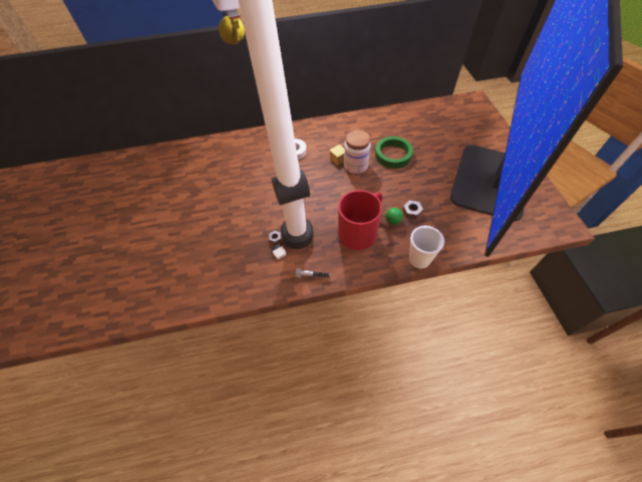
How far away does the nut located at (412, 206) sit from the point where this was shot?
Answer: 87.7 centimeters.
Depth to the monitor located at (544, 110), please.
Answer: 59.2 centimeters.
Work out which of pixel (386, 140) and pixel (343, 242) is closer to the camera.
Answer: Pixel (343, 242).
